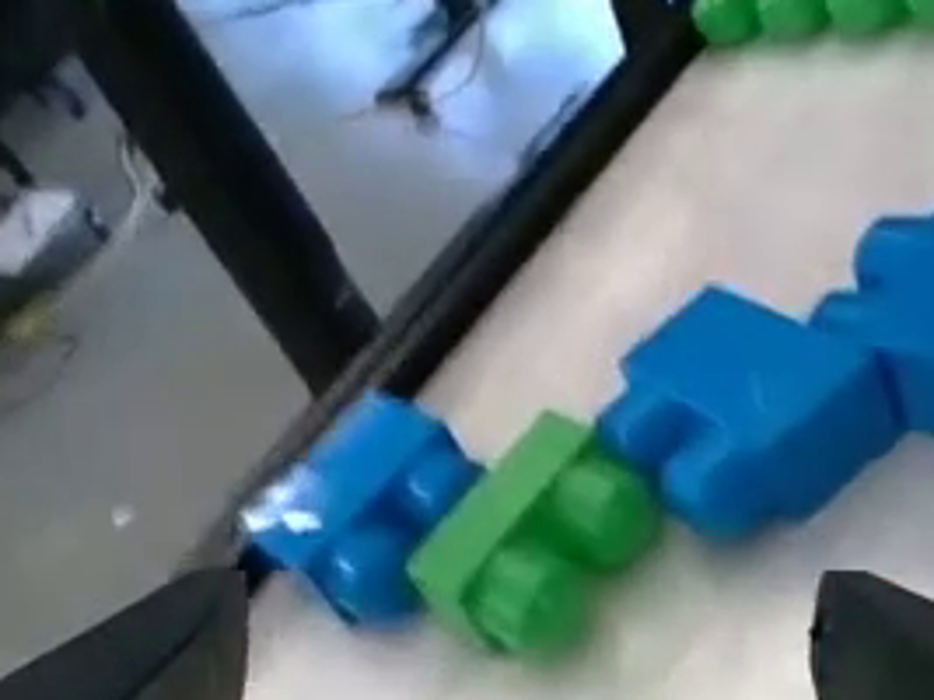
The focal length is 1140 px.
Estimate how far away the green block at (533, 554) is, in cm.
31.1
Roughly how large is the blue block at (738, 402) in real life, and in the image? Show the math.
Actual size: about 6.8 cm
Edges: (661, 326), (832, 496)
Size in the image = sqrt((832 - 661)^2 + (496 - 326)^2) = 241 px
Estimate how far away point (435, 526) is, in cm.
33.7
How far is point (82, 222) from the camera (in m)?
3.18
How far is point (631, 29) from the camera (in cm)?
56.5
